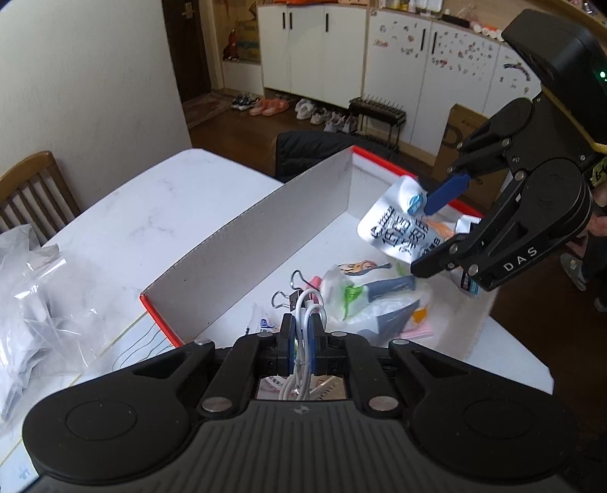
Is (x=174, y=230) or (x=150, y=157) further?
(x=150, y=157)

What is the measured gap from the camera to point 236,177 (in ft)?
1.471

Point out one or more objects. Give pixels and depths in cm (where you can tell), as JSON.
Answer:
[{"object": "coiled white cable", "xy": [304, 322]}, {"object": "desk", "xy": [125, 212], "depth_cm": 40.6}, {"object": "red-edged box", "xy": [243, 243], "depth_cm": 26.0}]

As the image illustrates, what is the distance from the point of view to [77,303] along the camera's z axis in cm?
29.9

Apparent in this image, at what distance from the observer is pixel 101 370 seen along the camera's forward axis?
0.247 metres

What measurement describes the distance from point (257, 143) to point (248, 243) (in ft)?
5.963

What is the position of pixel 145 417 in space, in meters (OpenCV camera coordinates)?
(-0.035, 0.037, 0.049)

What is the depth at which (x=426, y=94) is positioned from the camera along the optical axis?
1394 millimetres

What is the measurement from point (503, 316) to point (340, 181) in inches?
45.54

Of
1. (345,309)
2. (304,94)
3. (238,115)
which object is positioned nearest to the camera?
(345,309)

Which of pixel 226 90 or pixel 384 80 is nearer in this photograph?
pixel 384 80

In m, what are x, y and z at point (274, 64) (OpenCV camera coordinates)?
(-0.214, -1.549, 1.963)

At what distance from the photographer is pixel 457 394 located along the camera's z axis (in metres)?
0.057

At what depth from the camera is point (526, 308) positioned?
102.7 cm

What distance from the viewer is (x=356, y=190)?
35.2cm

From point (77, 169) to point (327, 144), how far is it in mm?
962

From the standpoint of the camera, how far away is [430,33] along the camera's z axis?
110.8 cm

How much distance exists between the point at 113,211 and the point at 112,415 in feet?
1.542
